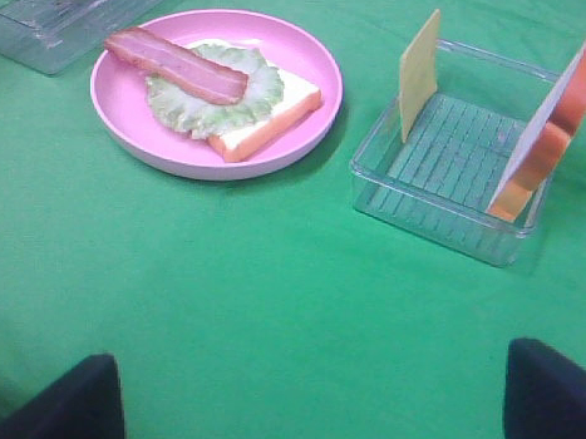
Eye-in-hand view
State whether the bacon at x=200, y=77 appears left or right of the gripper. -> Left.
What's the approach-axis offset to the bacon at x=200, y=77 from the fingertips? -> 16.7 in.
